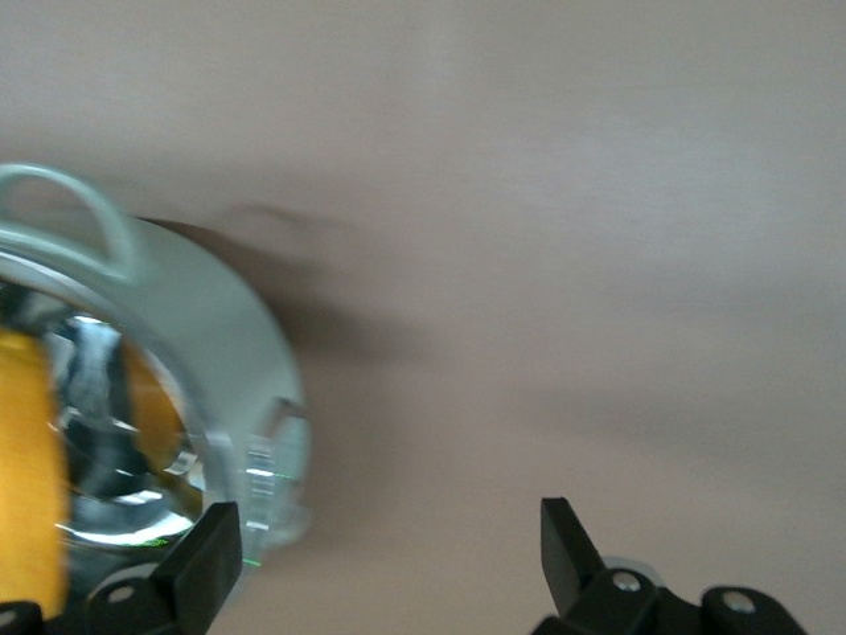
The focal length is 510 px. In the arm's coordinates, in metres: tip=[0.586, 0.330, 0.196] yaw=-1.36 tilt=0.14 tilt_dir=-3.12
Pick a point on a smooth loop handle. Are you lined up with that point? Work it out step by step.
Smooth loop handle: pixel (119, 263)
Going straight down, the gripper lands at: (414, 336)
Gap right in the picture ≈ -0.126 m
Gap up in the picture ≈ 0.068 m
Picture right, in the arm's axes = (cos(yaw), sin(yaw)) = (cos(-1.36), sin(-1.36)) = (0.209, -0.978)
Picture up, in the arm's axes = (-sin(yaw), cos(yaw)) = (0.978, 0.209)
Move = gap right × picture right + gap up × picture up = -0.126 × (0.209, -0.978) + 0.068 × (0.978, 0.209) = (0.040, 0.137) m
New position = tip + move = (0.586, 0.330) + (0.040, 0.137) = (0.626, 0.467) m
Distance to move = √(0.040² + 0.137²) = 0.143 m
Lined up (within 0.02 m)? 0.143 ≥ 0.02, so no
